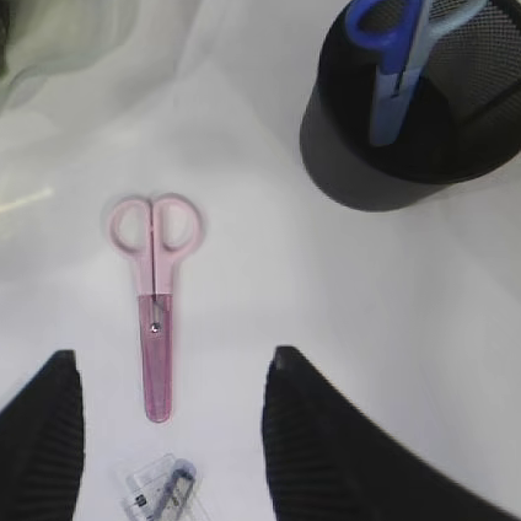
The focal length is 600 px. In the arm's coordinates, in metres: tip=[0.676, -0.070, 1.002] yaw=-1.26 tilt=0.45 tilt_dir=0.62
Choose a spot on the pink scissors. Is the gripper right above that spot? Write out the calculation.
Pink scissors: at (154, 323)
Going straight down, the gripper lands at: (218, 285)
Offset right in the picture ≈ -0.035 m
Offset up in the picture ≈ -0.020 m
Picture right, in the arm's axes = (cos(yaw), sin(yaw)) = (cos(-1.26), sin(-1.26)) = (0.306, -0.952)
Picture up, in the arm's axes = (-sin(yaw), cos(yaw)) = (0.952, 0.306)
Move = offset right * picture right + offset up * picture up = -0.035 * (0.306, -0.952) + (-0.020) * (0.952, 0.306) = (-0.030, 0.027) m
Goal = tip + move = (0.676, -0.070) + (-0.030, 0.027) = (0.646, -0.043) m
Distance to move = sqrt((-0.030)^2 + 0.027^2) = 0.040 m
Lined up (within 0.02 m)? 0.040 >= 0.02, so no
